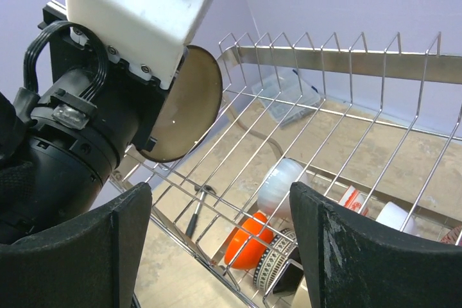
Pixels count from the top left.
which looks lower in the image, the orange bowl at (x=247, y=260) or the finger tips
the orange bowl at (x=247, y=260)
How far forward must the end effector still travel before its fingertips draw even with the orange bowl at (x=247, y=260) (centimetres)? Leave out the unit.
7.6
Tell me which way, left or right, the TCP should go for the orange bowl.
right
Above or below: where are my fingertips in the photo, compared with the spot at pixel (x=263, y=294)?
above
